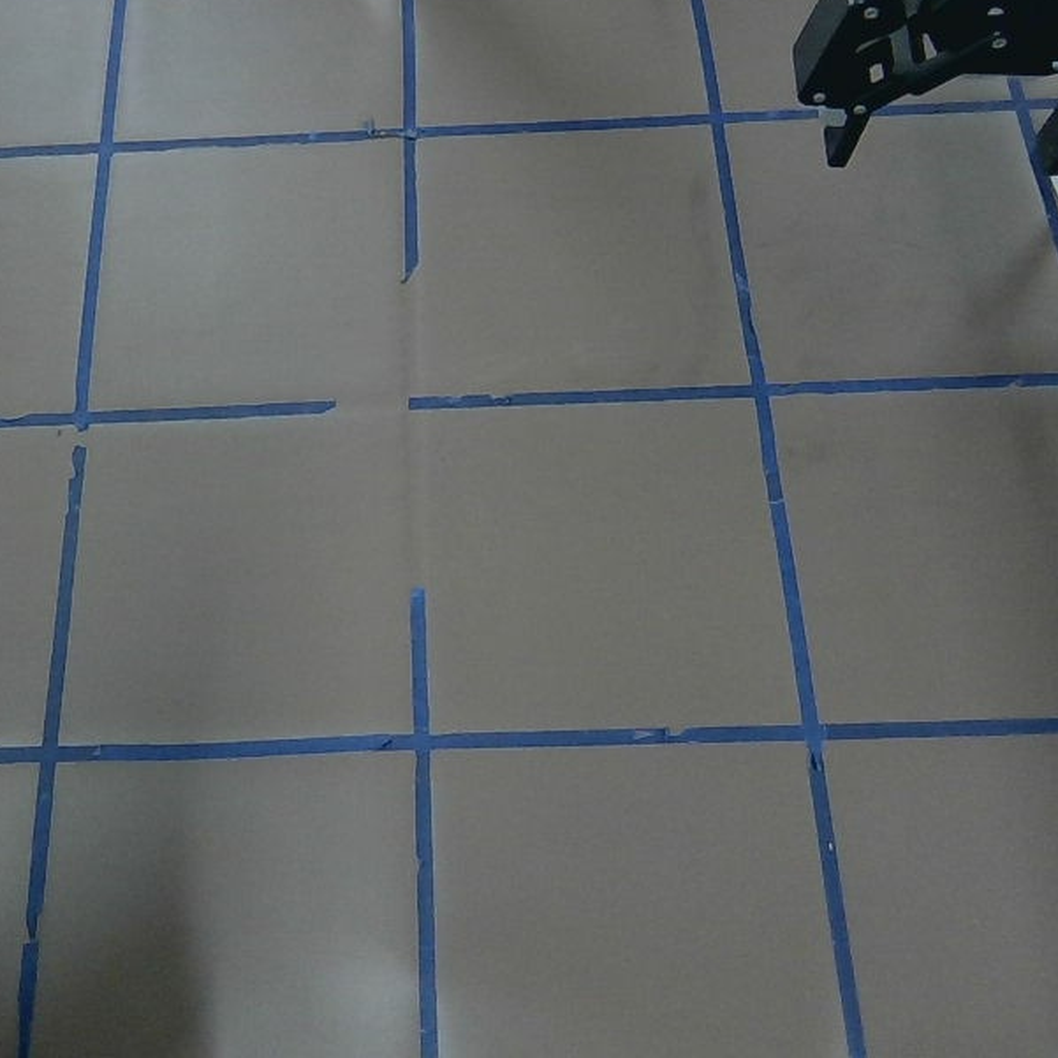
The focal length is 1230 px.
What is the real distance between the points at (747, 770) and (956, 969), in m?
0.16
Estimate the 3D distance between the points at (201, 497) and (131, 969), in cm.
30.5
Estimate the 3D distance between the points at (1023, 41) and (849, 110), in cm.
6.7
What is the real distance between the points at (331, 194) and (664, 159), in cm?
26.0
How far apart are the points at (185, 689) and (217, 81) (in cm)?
50.2
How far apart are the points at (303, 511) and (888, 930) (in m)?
0.45
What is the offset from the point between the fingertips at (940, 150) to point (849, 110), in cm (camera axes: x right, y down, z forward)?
-5.5, -0.8, -3.8
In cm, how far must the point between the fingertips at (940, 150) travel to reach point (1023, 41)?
8.4
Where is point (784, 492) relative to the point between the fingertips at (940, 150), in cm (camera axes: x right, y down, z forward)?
2.7, 16.7, 29.7
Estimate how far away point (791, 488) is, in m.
0.84
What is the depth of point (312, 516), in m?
0.85
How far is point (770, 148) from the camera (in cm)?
95.3
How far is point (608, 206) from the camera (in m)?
0.94
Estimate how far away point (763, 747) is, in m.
0.77
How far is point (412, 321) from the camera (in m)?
0.91
